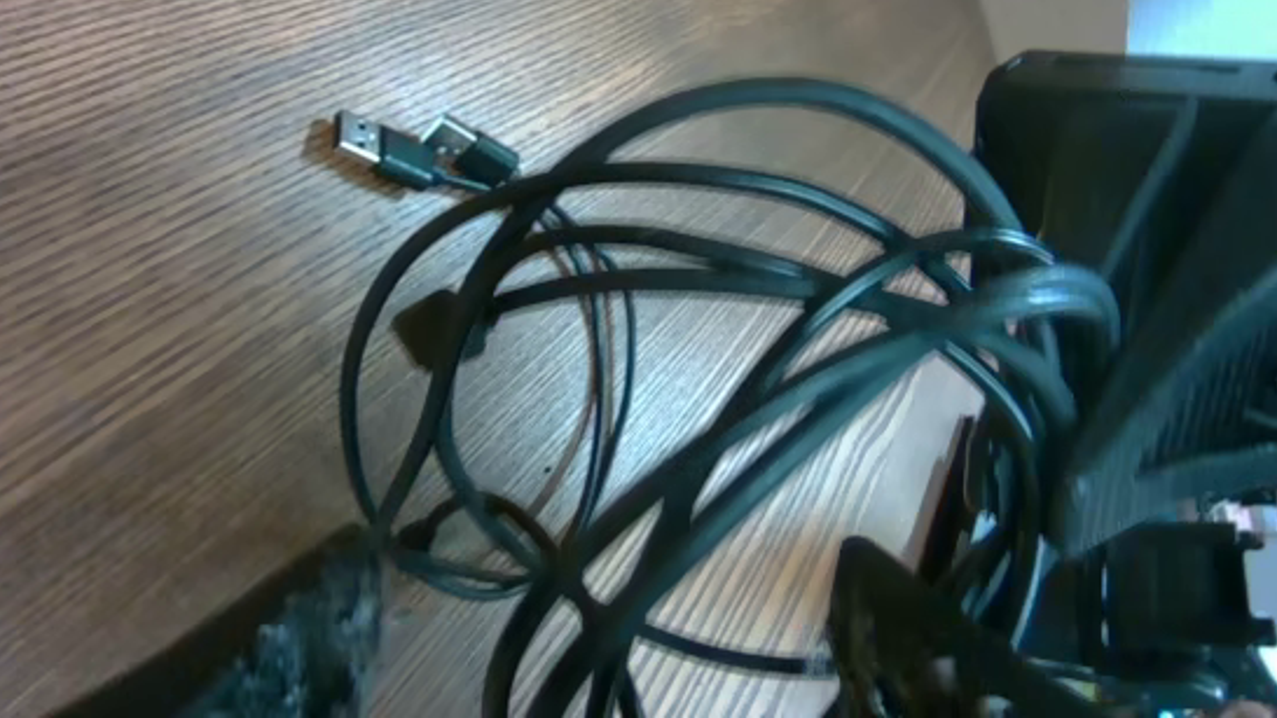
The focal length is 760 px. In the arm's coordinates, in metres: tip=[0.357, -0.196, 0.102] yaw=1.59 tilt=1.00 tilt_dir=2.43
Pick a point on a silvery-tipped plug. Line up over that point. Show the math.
Silvery-tipped plug: at (394, 148)
Going straight down, the gripper lands at: (239, 517)
Gap right in the picture ≈ 0.027 m
Gap up in the picture ≈ 0.099 m
Picture right, in the arm's axes = (cos(yaw), sin(yaw)) = (cos(1.59), sin(1.59)) = (-0.019, 1.000)
Picture up, in the arm's axes = (-sin(yaw), cos(yaw)) = (-1.000, -0.019)
Move = gap right × picture right + gap up × picture up = 0.027 × (-0.019, 1.000) + 0.099 × (-1.000, -0.019) = (-0.100, 0.025) m
New position = tip + move = (0.357, -0.196) + (-0.100, 0.025) = (0.257, -0.171) m
Distance to move = √((-0.100)² + 0.025²) = 0.103 m
Lined up already (within 0.02 m)? 0.103 ≥ 0.02, so no
